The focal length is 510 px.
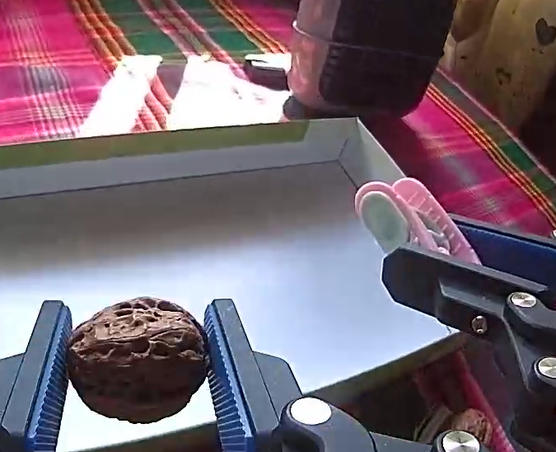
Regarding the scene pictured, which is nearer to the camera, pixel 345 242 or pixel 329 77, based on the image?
pixel 345 242

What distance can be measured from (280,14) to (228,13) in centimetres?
6.1

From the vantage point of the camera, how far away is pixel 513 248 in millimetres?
154

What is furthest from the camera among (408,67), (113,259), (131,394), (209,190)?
(408,67)

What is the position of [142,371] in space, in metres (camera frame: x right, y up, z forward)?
(-0.026, -0.030, 0.098)

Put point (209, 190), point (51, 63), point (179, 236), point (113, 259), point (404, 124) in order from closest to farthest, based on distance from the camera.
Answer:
1. point (113, 259)
2. point (179, 236)
3. point (209, 190)
4. point (51, 63)
5. point (404, 124)

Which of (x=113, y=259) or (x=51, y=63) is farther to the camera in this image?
(x=51, y=63)

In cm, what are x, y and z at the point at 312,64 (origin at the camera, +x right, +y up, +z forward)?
(2.7, 10.8, 33.4)

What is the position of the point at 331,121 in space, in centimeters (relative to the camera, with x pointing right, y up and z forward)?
(3.4, 6.2, 30.3)

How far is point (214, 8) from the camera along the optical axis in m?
0.456

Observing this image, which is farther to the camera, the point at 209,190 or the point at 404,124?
the point at 404,124

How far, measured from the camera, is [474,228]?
6.42 inches

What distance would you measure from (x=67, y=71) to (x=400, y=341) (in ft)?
0.893

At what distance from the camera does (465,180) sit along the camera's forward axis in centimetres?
37.7

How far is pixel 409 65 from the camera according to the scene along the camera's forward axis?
1.138 feet

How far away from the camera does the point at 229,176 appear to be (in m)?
0.288

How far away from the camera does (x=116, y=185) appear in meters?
0.256

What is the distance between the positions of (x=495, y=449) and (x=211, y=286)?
0.171 m

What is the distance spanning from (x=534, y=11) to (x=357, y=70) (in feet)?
2.272

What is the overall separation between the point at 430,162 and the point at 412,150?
1.7 centimetres

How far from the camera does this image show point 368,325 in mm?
253

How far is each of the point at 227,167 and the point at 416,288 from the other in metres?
0.163

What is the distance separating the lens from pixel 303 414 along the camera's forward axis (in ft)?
0.273
